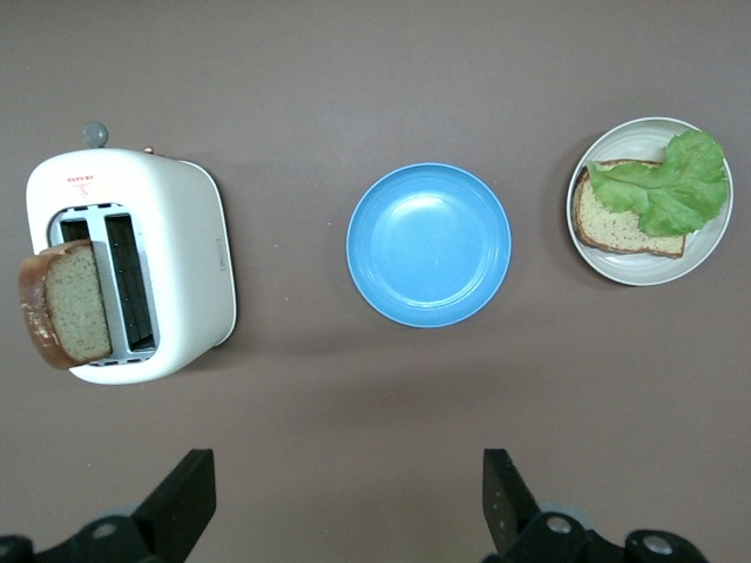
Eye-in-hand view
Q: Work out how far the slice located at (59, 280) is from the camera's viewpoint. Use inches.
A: 14.6 in
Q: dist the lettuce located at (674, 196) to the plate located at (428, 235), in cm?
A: 29.4 cm
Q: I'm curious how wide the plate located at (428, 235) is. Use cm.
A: 19.9 cm
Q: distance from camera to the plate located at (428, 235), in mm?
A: 564 mm
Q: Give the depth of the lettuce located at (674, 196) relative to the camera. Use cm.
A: 53.6 cm
